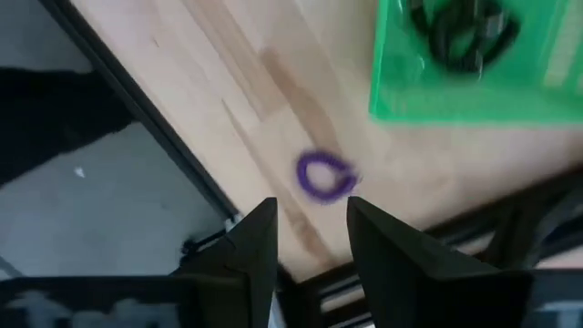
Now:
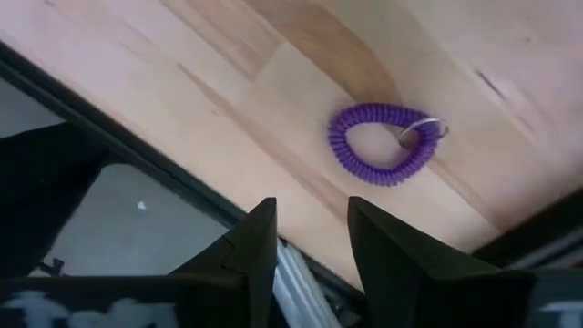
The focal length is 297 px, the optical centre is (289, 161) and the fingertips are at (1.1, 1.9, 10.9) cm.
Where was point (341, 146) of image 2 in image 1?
[303, 174]
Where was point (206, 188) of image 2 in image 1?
[206, 173]
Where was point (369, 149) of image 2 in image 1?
[317, 180]
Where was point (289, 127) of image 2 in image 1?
[275, 154]
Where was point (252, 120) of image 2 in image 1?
[254, 144]
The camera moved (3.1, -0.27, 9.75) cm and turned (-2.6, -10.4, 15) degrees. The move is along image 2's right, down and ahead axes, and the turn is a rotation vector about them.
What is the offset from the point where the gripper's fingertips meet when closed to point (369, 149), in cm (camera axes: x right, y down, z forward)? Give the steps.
Same point in image 1: (317, 180)
Lens distortion: small
Without the rotation = (317, 180) rotated by (2.6, 10.4, -15) degrees = (375, 152)
Disparity in x = 375 - 369 = 6 px, too small to triangulate
Depth by eye ≈ 15.7 cm
Right of the camera = (x - centre x) × depth / focal length = (369 - 289) × 15.7 / 297 = 4.2 cm
Down from the camera = (y - centre y) × depth / focal length = (149 - 161) × 15.7 / 297 = -0.6 cm
Offset = (right, down, depth) - fingertips = (4.2, -0.6, 15.7) - (1.1, 1.9, 10.9) = (3.1, -2.5, 4.8) cm
Between the fingers? no
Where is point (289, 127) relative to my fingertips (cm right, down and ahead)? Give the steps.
Same point in image 1: (275, 154)
Lens distortion: small
Without the rotation = (275, 154) rotated by (2.6, 10.4, -15) degrees = (325, 137)
Disparity in x = 325 - 289 = 36 px
Pixels from centre = 325 - 289 = 36 px
Depth = (focal length × move right - pixels from centre × move ahead) / disparity = (297 × 3.1 - 36 × 9.75) / 36 = (920.7 - 351) / 36 = 569.7 / 36 = 15.8 cm
Right of the camera = (x - centre x) × depth / focal length = (289 - 289) × 15.8 / 297 = 0.0 cm
Down from the camera = (y - centre y) × depth / focal length = (127 - 161) × 15.8 / 297 = -1.8 cm
Offset = (right, down, depth) - fingertips = (0.0, -1.8, 15.8) - (1.1, 1.9, 10.9) = (-1.1, -3.7, 4.9) cm
Between the fingers? no
